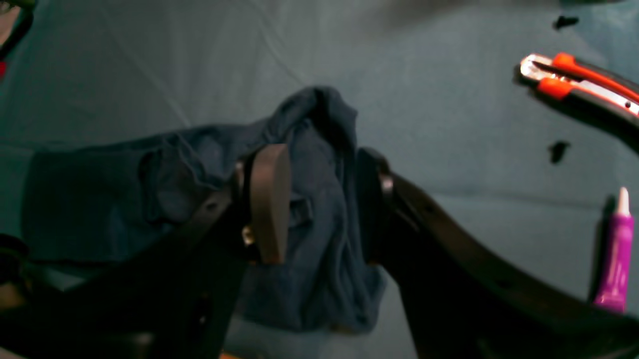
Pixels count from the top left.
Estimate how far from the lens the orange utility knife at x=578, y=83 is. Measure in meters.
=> about 0.195m
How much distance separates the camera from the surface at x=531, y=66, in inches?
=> about 8.4in
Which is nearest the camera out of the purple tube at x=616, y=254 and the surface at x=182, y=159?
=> the purple tube at x=616, y=254
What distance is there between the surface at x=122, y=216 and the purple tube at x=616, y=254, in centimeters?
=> about 39.3cm
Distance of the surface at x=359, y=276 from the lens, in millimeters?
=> about 212mm
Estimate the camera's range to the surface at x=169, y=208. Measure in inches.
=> about 9.4in
